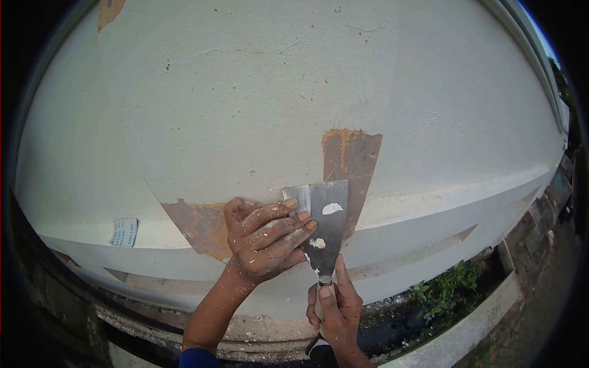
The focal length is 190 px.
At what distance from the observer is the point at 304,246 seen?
0.696 feet

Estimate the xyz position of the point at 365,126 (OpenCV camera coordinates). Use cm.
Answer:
(6.2, -6.1, 16.2)

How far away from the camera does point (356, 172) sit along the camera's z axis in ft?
0.660

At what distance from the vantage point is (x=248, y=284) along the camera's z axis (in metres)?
0.221

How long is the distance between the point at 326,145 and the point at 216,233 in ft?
0.638

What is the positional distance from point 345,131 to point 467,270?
2546 mm

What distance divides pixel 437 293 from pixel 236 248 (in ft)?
8.093

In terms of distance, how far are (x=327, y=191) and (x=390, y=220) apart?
16.3 centimetres

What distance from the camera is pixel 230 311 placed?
0.233 meters

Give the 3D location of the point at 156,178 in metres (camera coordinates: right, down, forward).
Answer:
(-0.162, -0.015, 0.167)

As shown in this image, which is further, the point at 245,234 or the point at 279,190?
the point at 279,190

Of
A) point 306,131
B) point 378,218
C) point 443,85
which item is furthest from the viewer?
point 378,218

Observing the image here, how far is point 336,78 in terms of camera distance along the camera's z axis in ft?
0.421

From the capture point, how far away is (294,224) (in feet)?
0.630

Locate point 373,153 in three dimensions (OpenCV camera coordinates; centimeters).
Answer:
(7.7, -4.1, 18.5)

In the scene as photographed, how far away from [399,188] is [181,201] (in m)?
0.361

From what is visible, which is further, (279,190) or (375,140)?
(279,190)

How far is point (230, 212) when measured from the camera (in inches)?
7.50

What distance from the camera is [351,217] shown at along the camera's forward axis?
0.259 metres

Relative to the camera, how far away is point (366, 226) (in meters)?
0.291

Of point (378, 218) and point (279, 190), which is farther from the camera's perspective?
point (378, 218)

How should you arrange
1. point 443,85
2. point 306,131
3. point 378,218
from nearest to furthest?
point 306,131 → point 443,85 → point 378,218

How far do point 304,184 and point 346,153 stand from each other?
0.055m
